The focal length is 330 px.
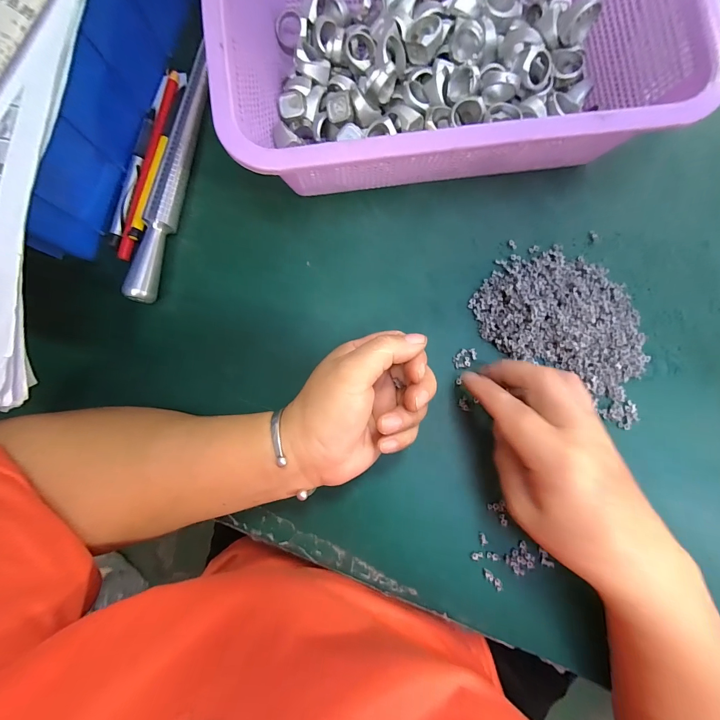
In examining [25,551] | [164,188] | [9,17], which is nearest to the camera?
[25,551]

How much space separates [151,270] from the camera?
0.26 metres

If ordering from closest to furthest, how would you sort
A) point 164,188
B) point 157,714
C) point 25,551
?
point 157,714 → point 25,551 → point 164,188

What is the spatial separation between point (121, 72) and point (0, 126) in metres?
0.11

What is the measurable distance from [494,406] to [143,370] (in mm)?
261

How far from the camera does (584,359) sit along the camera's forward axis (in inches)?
9.70

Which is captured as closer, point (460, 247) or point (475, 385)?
point (475, 385)

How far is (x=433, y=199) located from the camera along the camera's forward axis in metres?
0.27

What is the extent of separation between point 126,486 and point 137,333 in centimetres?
12.9

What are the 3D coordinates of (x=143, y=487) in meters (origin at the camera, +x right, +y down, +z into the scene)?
(-0.122, 0.072, 0.188)

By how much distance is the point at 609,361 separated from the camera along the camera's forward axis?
245 millimetres

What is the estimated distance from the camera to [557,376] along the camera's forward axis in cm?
20.2

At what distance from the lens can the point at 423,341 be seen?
0.21 m

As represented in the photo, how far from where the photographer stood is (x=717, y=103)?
191 millimetres

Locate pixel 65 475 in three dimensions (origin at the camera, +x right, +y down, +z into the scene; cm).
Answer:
(-16.2, 6.4, 18.4)

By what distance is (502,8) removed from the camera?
0.25 meters

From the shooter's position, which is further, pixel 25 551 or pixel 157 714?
pixel 25 551

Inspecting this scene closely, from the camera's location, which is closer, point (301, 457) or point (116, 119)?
point (301, 457)

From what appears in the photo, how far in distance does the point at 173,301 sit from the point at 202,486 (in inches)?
6.05

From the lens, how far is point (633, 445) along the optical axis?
0.25 m

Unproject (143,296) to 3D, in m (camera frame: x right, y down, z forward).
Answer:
(-0.164, -0.049, 0.253)

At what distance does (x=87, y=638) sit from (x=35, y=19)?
309 mm

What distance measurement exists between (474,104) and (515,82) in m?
0.03
